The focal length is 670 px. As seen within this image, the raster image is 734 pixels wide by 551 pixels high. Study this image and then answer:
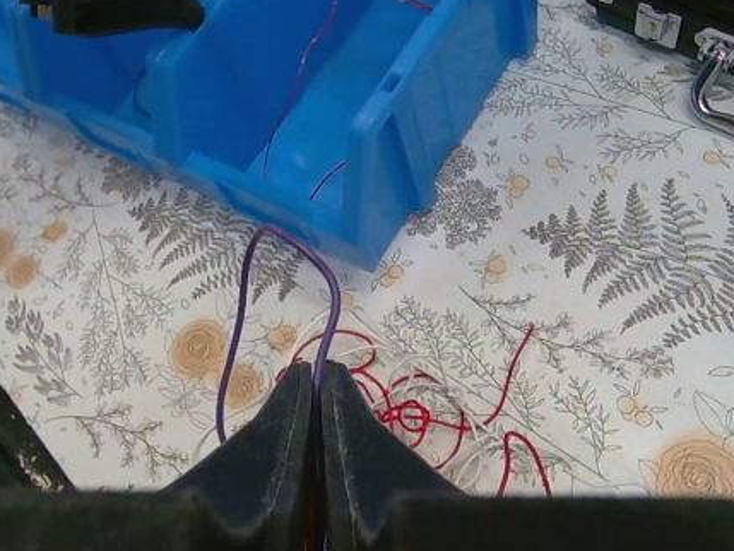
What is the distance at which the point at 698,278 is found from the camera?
1.222 ft

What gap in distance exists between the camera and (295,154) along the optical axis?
0.479m

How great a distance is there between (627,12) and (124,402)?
40.6cm

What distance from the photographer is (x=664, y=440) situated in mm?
339

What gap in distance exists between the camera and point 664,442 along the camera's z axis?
33.8 cm

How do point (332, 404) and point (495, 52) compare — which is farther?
point (495, 52)

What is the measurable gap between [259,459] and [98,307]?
410mm

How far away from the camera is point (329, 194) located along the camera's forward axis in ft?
1.495

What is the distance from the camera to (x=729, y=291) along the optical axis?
366 millimetres

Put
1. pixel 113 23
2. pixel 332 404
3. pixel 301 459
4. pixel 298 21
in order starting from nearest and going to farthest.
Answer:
1. pixel 301 459
2. pixel 332 404
3. pixel 113 23
4. pixel 298 21

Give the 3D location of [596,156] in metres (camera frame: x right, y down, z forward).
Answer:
(0.140, -0.073, 0.422)

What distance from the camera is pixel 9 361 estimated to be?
457 mm

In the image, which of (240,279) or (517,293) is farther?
(240,279)

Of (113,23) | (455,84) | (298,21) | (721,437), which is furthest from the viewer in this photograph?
(298,21)

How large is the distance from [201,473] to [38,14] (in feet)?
1.131

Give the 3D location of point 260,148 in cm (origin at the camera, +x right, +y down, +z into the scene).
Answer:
(-7.8, -9.3, 48.7)

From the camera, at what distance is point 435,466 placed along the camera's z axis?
0.288ft

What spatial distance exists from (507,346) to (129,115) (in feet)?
1.169

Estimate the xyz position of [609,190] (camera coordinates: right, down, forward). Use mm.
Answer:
(144, -50, 409)

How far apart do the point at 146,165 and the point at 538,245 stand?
0.282m

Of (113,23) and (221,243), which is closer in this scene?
(113,23)

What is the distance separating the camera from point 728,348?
0.352 m

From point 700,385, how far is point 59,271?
16.70 inches
